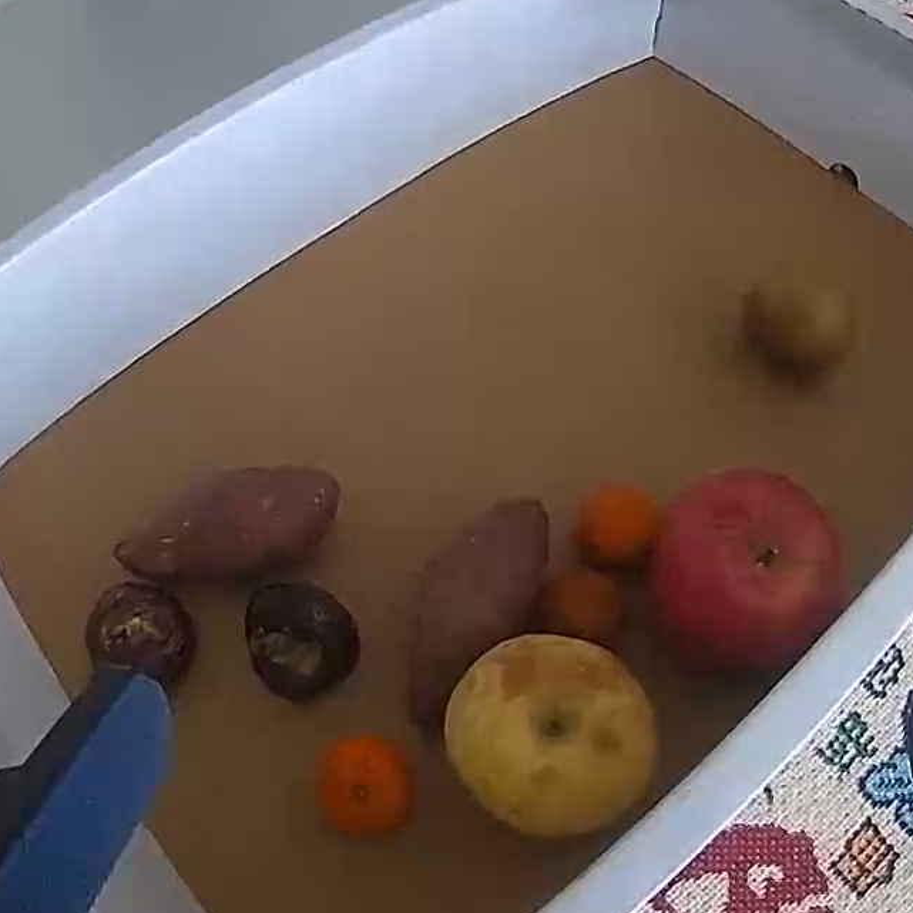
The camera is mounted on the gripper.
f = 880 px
In a list sorted by increasing x-coordinate, would an object exactly at the image centre come after or before the brownish pear?
before
If you reflected this image in a mirror held along its side edge, would the reflection show the yellow apple located at (553, 734) to the left or right of the brownish pear?
right
Suppose a straight sweep across the picture passes the yellow apple located at (553, 734) and then the red apple located at (745, 570). Does it end on the left or right side?
right
